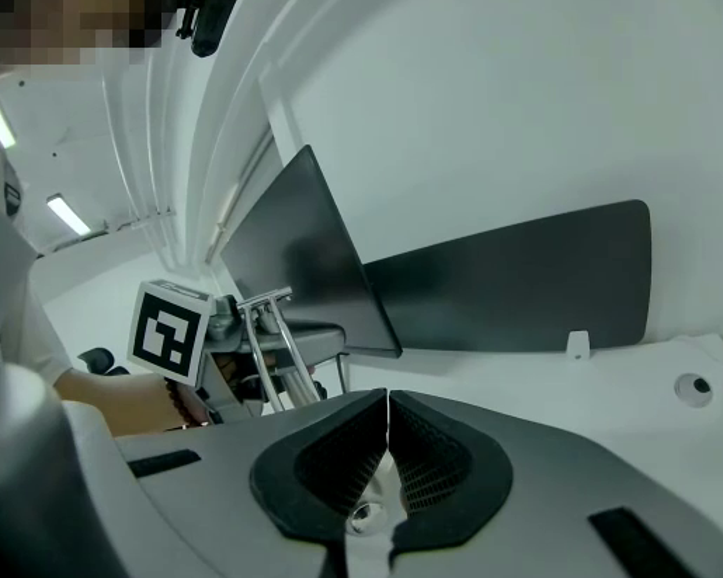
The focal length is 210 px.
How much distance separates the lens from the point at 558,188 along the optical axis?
0.754ft

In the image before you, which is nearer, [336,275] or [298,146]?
[336,275]

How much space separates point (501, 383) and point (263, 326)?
0.371 m

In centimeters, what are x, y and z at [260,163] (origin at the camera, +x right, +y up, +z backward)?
(-58.5, 69.5, -105.1)

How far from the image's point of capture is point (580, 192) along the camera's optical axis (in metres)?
0.208

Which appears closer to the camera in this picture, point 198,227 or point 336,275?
point 336,275

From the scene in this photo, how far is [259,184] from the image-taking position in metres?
1.138

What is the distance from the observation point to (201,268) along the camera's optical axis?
3116mm

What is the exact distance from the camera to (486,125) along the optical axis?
0.857 ft

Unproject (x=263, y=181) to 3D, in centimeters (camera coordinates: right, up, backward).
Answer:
(-57.0, 60.0, -109.3)

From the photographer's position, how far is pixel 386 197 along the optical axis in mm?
449

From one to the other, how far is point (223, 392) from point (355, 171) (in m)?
0.495

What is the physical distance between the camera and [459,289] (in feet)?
1.174

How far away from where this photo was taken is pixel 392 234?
0.479 m

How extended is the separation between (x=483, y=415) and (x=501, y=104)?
0.424m

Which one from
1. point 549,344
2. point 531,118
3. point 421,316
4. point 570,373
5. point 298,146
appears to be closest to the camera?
point 531,118

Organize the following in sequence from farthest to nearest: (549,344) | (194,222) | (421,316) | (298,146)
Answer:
(194,222) → (298,146) → (421,316) → (549,344)

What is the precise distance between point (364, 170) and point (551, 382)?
1.852 feet

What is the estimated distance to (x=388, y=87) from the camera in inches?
13.14

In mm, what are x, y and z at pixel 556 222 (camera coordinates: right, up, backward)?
(266, 92, -213)

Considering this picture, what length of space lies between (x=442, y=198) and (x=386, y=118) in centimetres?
21.2

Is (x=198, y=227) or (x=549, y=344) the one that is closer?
(x=549, y=344)

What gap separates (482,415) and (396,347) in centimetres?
28.3
